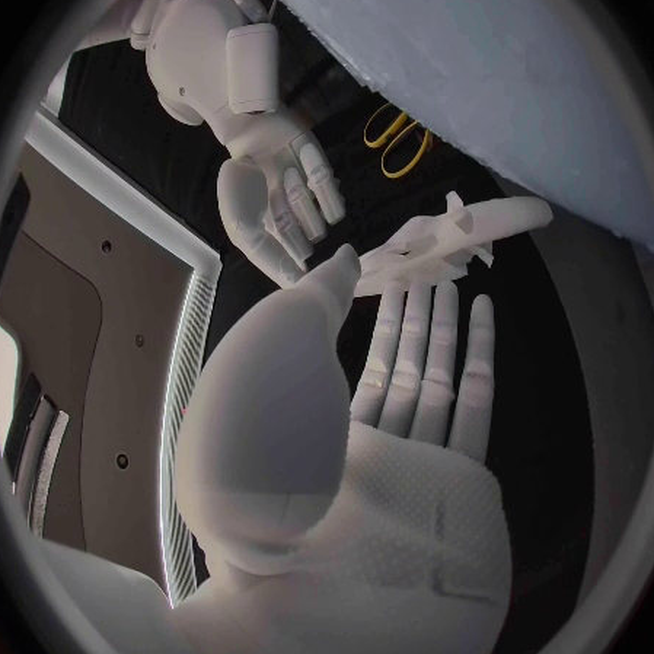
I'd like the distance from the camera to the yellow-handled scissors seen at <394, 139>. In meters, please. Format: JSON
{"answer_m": 0.221}

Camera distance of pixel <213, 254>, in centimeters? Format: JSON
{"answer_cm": 132.4}

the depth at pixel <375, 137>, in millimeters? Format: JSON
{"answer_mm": 242}

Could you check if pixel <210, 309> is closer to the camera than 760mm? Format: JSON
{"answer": false}

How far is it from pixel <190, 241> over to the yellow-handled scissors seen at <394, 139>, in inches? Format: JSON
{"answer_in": 57.2}

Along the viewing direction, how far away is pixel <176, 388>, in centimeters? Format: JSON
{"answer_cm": 100.6}

